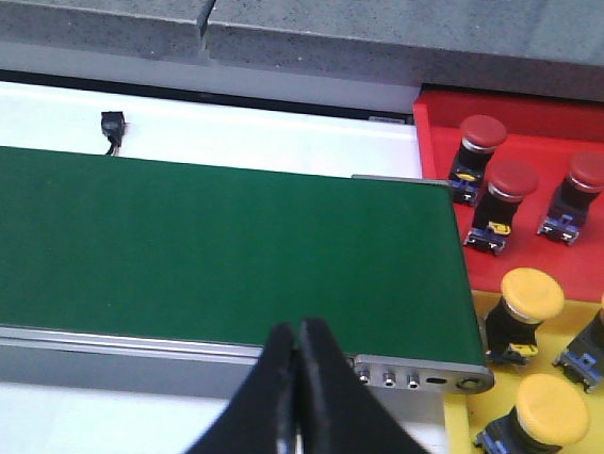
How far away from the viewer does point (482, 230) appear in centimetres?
43.0

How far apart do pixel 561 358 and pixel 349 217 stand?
0.175 meters

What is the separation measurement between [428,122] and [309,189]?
19.4cm

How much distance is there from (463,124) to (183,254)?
258 mm

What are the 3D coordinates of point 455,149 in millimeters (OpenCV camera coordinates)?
(156, -79, 537)

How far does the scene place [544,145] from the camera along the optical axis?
55.0 cm

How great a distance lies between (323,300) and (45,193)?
0.207 m

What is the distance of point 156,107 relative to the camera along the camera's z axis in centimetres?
55.0

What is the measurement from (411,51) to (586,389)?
31.7 cm

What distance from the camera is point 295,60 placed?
0.509m

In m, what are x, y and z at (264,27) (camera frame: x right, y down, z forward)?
(-0.035, -0.187, 0.490)

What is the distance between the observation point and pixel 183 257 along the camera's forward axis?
0.338 meters

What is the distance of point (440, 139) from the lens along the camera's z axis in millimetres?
547

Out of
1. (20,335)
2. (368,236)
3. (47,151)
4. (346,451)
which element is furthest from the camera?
(47,151)

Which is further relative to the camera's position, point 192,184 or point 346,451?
point 192,184

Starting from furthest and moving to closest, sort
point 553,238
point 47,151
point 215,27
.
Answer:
point 215,27 → point 553,238 → point 47,151

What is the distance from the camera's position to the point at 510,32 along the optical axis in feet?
1.696

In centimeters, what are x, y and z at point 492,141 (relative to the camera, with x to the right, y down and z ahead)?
(15.5, -7.0, 43.0)

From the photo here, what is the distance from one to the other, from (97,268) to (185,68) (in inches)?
11.25

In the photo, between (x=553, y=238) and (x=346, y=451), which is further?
(x=553, y=238)

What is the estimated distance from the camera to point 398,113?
1.851 feet

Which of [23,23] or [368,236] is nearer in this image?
[368,236]

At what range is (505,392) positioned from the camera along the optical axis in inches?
14.32
